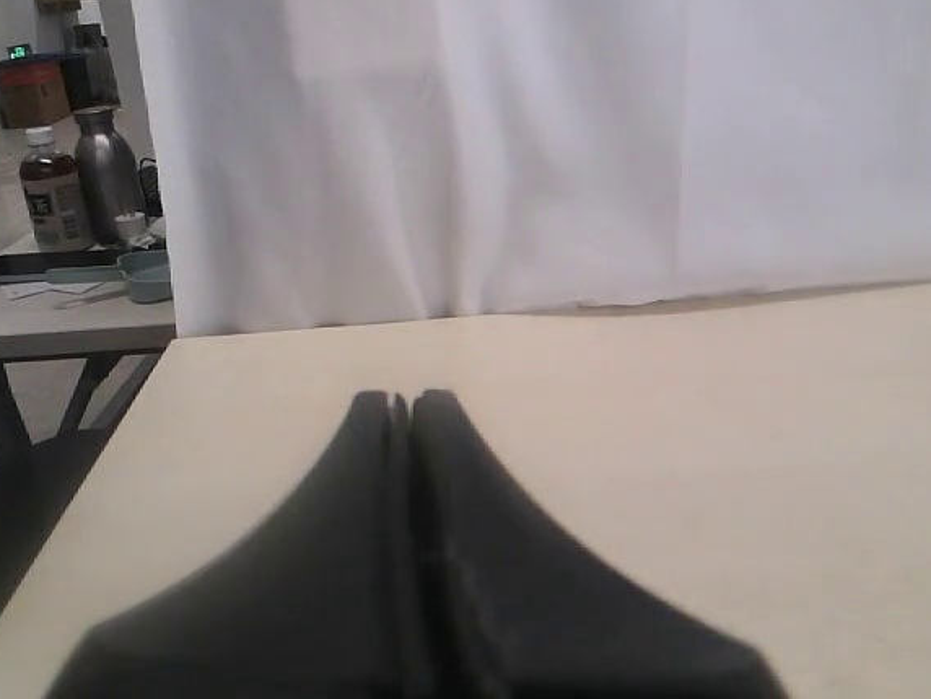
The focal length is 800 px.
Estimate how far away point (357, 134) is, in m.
0.676
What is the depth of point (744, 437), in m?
0.515
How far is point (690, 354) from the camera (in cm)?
62.4
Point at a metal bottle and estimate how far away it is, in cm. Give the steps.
Location: (104, 157)
Edges: (80, 180), (136, 169)
Apparent span = √((136 - 80)² + (180 - 169)²) = 57 px
True span ≈ 7.4 cm
Depth = focal length × true span / apparent span = 800 × 7.4 / 57 = 103.9 cm
